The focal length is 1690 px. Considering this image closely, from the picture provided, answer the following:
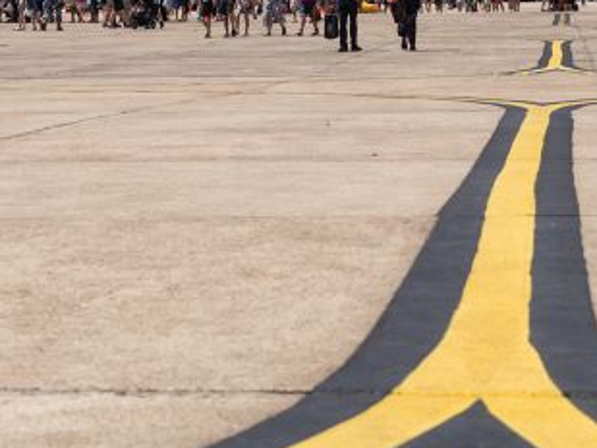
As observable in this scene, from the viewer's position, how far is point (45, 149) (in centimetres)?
1212

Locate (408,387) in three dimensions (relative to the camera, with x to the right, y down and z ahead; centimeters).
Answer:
(32, 48, 503)

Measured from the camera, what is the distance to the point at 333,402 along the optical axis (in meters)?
4.84

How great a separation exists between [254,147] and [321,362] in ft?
22.7

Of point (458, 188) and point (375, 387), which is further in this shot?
point (458, 188)

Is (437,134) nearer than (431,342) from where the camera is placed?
No

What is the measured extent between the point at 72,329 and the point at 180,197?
3.48m

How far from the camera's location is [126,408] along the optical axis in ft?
15.6

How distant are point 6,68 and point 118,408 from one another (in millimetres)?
20900

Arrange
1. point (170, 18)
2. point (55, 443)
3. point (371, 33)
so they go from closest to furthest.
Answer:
point (55, 443) < point (371, 33) < point (170, 18)

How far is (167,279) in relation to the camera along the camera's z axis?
6794mm

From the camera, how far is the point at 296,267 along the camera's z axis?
706 cm

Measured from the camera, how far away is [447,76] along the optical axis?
21817 millimetres

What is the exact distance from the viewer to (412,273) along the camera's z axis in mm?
6939

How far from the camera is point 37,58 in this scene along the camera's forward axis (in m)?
28.2

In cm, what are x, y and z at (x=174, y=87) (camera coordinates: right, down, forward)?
(-146, -161, 1999)

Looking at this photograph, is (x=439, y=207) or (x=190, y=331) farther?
(x=439, y=207)

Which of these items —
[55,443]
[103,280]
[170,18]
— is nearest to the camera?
[55,443]

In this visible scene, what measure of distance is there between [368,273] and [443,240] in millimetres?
925

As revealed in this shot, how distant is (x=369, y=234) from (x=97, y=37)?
1256 inches

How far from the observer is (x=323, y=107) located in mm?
16339

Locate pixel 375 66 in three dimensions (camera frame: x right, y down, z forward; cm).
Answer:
(112, -228, 2449)

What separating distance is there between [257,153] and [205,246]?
4.21 meters
